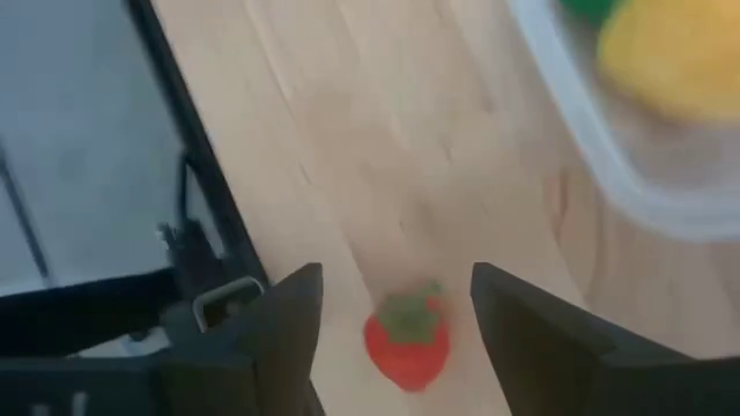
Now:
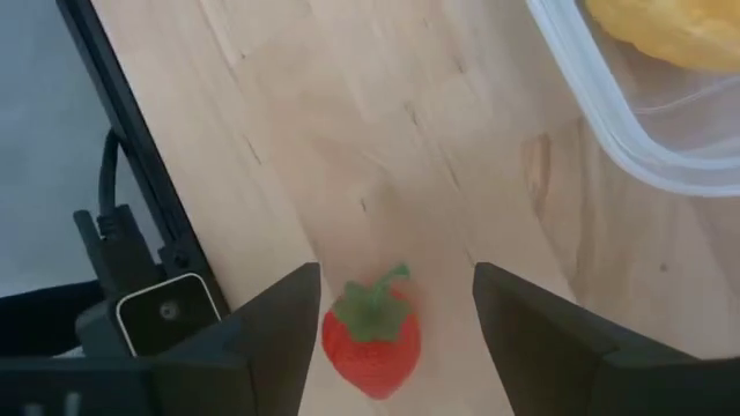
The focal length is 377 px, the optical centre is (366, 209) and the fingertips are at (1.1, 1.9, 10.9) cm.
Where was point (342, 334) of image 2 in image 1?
[382, 337]
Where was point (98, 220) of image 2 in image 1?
[175, 231]
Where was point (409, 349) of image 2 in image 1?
[439, 352]
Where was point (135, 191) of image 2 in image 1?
[202, 204]
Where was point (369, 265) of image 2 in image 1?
[406, 277]
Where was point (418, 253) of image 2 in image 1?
[448, 268]
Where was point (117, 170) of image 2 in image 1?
[187, 187]
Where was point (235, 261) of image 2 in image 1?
[286, 264]
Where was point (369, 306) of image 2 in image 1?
[405, 314]
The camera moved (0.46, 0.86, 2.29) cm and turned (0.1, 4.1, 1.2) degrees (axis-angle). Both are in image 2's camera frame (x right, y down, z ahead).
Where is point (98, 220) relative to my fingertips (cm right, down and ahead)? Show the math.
Same point in image 1: (175, 231)
Lens distortion: small
With the camera's turn undone = (175, 231) rotated by (-0.1, -4.1, -1.2) degrees = (140, 237)
Parallax in x = 140 - 98 = 42 px
Pixels from centre = 140 - 366 = -226 px
Depth = (focal length * move right - pixels from centre * move ahead) / parallax = (377 * 0.46 - (-226) * 2.29) / 42 = (173.42 - (-517.54)) / 42 = 690.96 / 42 = 16.5 cm
Right of the camera ≈ -11.9 cm
Down from the camera ≈ 0.5 cm
Offset = (right, down, depth) - fingertips = (-11.9, 0.5, 16.5) - (1.1, 1.9, 10.9) = (-13.0, -1.4, 5.6) cm
Would the fingertips close on that exact spot? no
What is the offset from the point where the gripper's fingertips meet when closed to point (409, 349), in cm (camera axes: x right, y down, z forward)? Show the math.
Same point in image 1: (439, 352)
Lens distortion: small
With the camera's turn undone = (439, 352) rotated by (-0.1, -4.1, -1.2) degrees = (414, 350)
Parallax in x = 414 - 409 = 5 px, too small to triangulate
Estimated depth ≈ 14.3 cm
Right of the camera = (x - centre x) * depth / focal length = (409 - 366) * 14.3 / 377 = 1.6 cm
Down from the camera = (y - centre y) * depth / focal length = (349 - 209) * 14.3 / 377 = 5.3 cm
Offset = (right, down, depth) - fingertips = (1.6, 5.3, 14.3) - (1.1, 1.9, 10.9) = (0.5, 3.4, 3.4) cm
Would the fingertips close on that exact spot? no
